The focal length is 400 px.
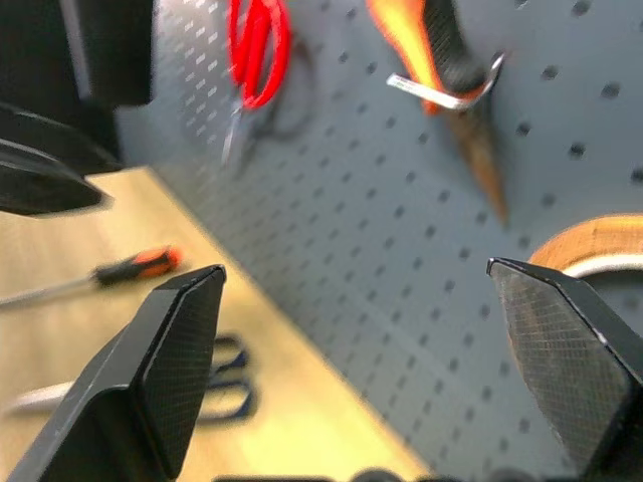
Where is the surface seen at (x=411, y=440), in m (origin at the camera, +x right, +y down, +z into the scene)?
(0.071, 0.152, 0.301)

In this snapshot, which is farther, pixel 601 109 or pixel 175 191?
pixel 175 191

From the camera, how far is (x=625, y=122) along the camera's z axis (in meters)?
0.15

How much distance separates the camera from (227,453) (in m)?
0.29

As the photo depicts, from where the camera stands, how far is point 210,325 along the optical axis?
3.72 inches

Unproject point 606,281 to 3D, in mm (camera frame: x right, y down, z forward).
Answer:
(124, 17, 169)

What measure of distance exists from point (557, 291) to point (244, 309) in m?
0.34

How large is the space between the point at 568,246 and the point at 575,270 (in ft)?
0.04

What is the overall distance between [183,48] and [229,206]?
168mm

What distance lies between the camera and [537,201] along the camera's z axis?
0.601 feet

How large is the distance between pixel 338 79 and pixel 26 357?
333mm

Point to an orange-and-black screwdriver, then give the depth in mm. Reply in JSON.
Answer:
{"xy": [135, 269], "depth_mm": 406}

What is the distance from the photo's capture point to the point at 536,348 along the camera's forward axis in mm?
87

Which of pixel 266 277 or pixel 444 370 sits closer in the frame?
pixel 444 370

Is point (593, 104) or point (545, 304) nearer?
point (545, 304)

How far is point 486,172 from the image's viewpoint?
0.646 ft

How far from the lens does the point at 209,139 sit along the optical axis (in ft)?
1.33

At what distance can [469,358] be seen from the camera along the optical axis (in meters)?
0.24
